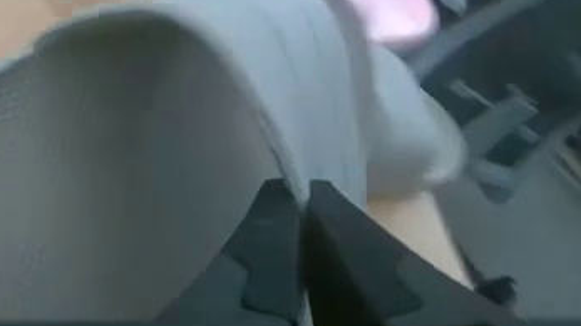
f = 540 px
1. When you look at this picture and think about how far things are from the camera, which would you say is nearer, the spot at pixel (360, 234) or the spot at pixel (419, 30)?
Should be the spot at pixel (360, 234).
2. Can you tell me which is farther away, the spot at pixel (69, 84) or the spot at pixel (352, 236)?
The more distant is the spot at pixel (69, 84).
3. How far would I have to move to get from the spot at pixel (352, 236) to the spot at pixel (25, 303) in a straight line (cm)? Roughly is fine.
The distance is about 9 centimetres.
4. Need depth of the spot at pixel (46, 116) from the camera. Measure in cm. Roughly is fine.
About 13 centimetres from the camera.
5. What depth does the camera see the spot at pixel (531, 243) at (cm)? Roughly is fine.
Its depth is about 239 centimetres.
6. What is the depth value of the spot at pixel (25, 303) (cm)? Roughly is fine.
Its depth is about 13 centimetres.
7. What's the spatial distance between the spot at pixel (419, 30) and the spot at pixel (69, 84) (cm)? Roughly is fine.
About 38 centimetres.
